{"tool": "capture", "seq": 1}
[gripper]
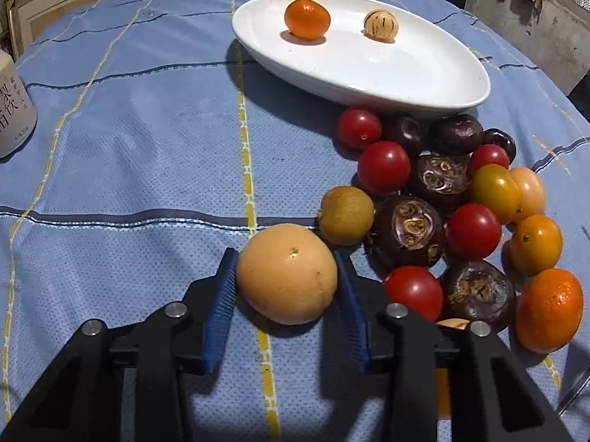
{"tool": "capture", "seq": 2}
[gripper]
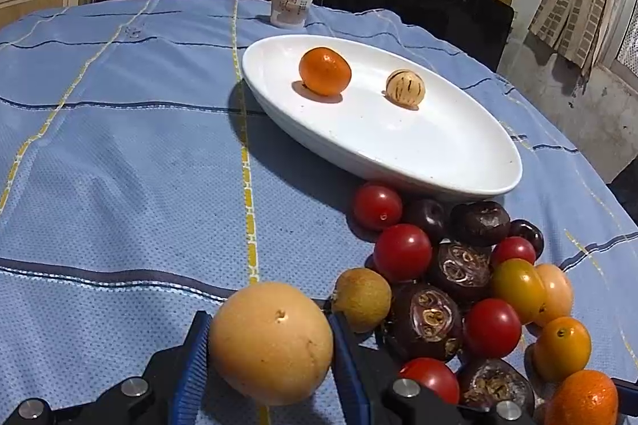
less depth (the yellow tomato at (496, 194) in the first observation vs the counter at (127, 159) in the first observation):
The yellow tomato
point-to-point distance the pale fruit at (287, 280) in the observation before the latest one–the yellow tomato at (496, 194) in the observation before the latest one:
0.125 metres
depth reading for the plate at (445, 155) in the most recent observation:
0.267 metres
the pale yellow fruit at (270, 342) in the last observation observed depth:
0.094 metres
